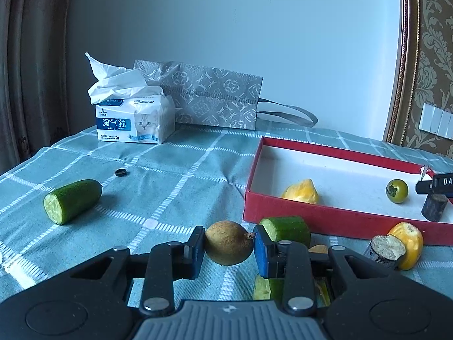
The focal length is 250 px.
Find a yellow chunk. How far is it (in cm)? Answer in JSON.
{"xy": [303, 191], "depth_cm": 24.9}
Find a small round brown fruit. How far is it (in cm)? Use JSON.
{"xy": [228, 243], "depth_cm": 13.0}
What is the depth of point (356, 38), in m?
0.637
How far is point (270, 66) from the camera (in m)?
0.737
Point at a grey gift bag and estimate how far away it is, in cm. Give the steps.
Pixel: (208, 96)
Opposite edges: (221, 126), (229, 70)
Size in the image = sqrt((229 - 221)^2 + (126 - 70)^2) = 57 px
Actual size ≈ 11.9 cm
Depth = focal length * actual size / size in the image = 250 * 11.9 / 57 = 52.2 cm
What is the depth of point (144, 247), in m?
0.198
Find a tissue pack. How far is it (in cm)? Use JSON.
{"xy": [145, 120], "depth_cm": 39.4}
